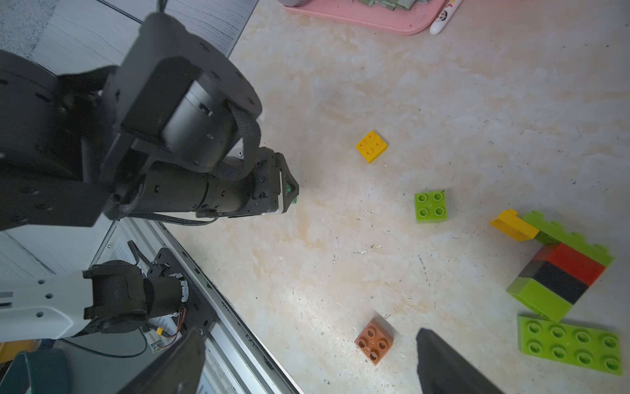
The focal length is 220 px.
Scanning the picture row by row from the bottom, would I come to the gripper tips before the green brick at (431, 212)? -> Yes.
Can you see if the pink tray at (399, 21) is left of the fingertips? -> no
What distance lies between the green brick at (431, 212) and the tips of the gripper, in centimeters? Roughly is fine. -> The green brick at (431, 212) is 22 cm away.
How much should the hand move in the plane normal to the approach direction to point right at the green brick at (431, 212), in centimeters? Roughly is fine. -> Move 14 cm right and 3 cm down.
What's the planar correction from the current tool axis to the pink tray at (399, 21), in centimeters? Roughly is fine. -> Move the gripper 13 cm right and 17 cm up.
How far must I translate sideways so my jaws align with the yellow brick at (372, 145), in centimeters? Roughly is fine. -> Maybe 8 cm right.
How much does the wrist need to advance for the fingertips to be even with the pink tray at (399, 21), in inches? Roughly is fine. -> 14 in along the approach axis.
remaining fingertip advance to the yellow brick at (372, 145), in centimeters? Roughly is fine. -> 25 cm from the fingertips.
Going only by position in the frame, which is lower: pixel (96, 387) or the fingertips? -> In the frame, pixel (96, 387) appears lower than the fingertips.
